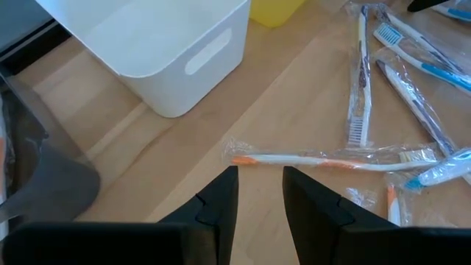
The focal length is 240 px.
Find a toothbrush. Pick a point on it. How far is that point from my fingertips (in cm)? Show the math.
Where the fingertips would meet: at (259, 176), depth ≈ 11.0 cm
Toothbrush: at (249, 159), depth ≈ 21.9 cm
Ahead = object depth − fingertip depth = 21.9 − 11.0 = 10.9 cm
Right of the fingertips ≈ 0.0 cm
Down from the fingertips ≈ 0.3 cm
Straight-line distance = √(ahead² + right² + down²) = √(10.9² + 0.0² + 0.3²) = 10.9 cm
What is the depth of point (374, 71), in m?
0.260
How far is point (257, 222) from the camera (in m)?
0.203
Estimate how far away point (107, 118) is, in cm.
24.9
